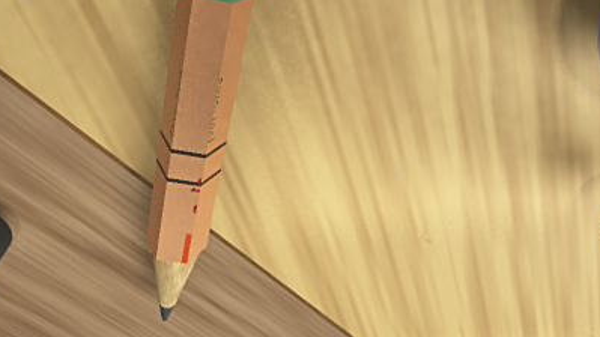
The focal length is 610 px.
[request] Depth to the surface at (481, 15), please. Roughly is fine.
[reply] The surface at (481, 15) sits about 4 in away.
[request] the surface at (495, 306) less than 4 in from the end effector fingertips
Yes or no?
[reply] yes
[request] Compared with the jaws, is the surface at (481, 15) on the left or the right?
[reply] The surface at (481, 15)? right.
[request] Which direction, up or down in its own view, must the hand go to point right at the surface at (481, 15)?
[reply] Move the hand up.
